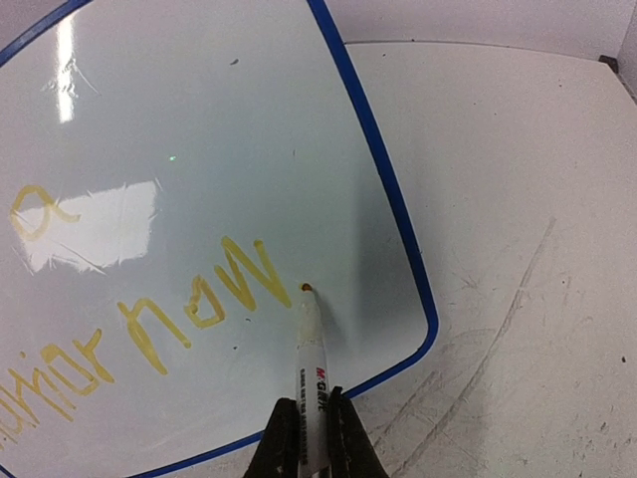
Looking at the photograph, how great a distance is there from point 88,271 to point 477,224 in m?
0.225

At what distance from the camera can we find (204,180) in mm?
103

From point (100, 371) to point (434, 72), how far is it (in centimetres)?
36.9

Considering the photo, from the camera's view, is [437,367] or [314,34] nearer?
[314,34]

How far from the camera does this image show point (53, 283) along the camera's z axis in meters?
0.102

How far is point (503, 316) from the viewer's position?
7.24 inches

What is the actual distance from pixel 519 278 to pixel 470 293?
36 mm

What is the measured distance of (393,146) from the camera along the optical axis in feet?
0.870

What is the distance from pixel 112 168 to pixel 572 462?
264 mm

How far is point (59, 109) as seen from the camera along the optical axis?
8.2 cm

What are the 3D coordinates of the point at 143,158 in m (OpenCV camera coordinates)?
(-0.052, -0.025, 0.096)

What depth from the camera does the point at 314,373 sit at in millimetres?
96

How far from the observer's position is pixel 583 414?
0.141 m

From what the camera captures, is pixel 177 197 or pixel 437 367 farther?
pixel 437 367

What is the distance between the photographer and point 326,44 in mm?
94

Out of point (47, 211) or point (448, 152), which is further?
point (448, 152)

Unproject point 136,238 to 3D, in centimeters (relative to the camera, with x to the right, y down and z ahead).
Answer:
(-5.8, -0.1, 10.4)

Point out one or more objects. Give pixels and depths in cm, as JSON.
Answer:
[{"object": "white marker", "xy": [311, 383], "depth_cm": 9.3}]
